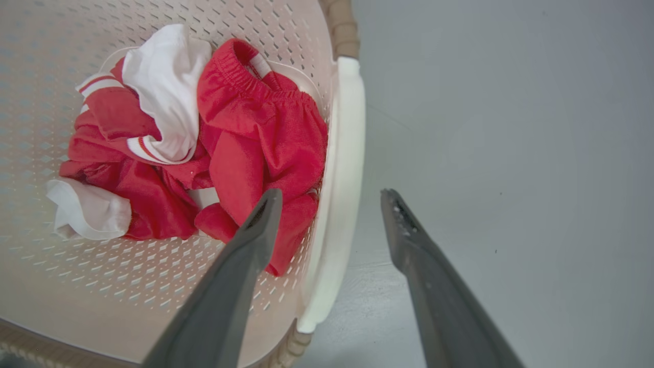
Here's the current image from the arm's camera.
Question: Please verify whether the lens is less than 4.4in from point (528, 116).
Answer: no

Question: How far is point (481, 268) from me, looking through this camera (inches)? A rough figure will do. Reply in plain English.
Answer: The distance between the lens and point (481, 268) is 10in.

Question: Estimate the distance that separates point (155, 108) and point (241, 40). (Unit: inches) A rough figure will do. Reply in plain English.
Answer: In the real scene, point (155, 108) and point (241, 40) are separated by 4in, point to point.

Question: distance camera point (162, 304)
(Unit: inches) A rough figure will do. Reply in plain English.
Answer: In camera coordinates, point (162, 304) has a depth of 8in.

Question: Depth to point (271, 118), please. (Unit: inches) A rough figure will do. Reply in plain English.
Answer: The scene depth at point (271, 118) is 8in.

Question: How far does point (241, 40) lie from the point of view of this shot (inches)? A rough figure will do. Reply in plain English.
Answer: In this image, the depth of point (241, 40) is roughly 8in.

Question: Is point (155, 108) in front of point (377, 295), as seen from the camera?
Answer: yes

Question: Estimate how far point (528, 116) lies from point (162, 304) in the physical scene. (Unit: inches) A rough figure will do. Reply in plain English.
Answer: From point (162, 304) to point (528, 116) it is 15in.

